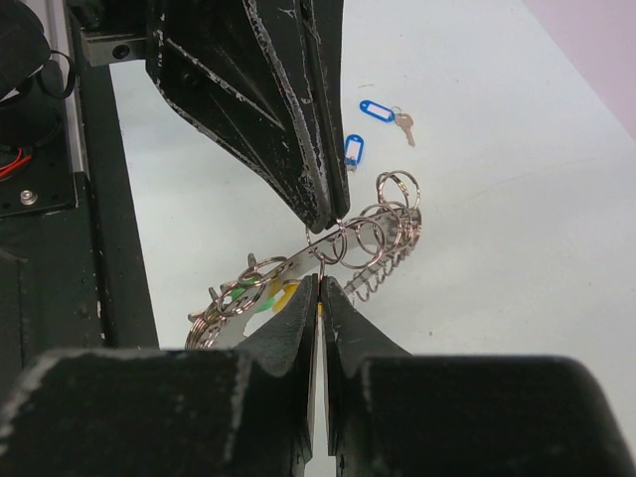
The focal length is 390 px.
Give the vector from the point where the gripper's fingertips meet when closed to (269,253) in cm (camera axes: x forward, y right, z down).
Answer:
(24.7, -5.2, -0.4)

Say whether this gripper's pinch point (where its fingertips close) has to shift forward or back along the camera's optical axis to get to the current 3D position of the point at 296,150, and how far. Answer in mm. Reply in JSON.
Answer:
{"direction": "back", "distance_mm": 20}

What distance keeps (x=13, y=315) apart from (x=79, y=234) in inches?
3.43

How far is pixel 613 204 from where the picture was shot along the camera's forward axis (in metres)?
0.51

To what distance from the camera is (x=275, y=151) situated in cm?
13.7

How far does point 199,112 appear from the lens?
0.474 ft

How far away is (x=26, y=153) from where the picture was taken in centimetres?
38.3

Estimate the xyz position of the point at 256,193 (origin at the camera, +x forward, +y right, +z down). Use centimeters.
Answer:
(42.6, -7.2, -5.2)

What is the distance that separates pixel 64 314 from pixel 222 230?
0.518 feet

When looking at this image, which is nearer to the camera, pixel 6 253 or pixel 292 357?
pixel 292 357

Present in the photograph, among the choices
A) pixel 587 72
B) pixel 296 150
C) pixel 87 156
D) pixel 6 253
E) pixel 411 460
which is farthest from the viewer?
pixel 587 72

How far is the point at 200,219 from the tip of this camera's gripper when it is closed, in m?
0.28

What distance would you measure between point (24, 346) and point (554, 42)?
84.3cm

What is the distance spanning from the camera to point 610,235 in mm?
487

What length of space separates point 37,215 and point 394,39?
1.712 feet

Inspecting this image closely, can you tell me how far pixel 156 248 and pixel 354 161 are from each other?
0.24 m

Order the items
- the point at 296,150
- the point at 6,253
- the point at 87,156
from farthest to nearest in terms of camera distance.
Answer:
1. the point at 87,156
2. the point at 6,253
3. the point at 296,150

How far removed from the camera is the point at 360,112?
0.51 m

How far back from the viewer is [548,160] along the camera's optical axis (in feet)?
1.73

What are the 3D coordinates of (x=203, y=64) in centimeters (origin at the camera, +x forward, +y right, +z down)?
(12.9, -4.0, -5.9)

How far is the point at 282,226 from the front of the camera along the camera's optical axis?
0.41 meters

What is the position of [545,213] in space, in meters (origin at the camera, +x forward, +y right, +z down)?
(0.484, 0.280, -0.035)

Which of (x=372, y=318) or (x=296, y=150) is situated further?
(x=372, y=318)

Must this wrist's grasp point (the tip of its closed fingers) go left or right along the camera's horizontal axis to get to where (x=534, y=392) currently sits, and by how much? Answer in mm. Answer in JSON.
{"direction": "right", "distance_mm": 19}

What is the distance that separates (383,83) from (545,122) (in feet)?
0.81

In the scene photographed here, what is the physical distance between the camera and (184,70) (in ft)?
0.45

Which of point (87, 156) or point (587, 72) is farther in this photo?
point (587, 72)
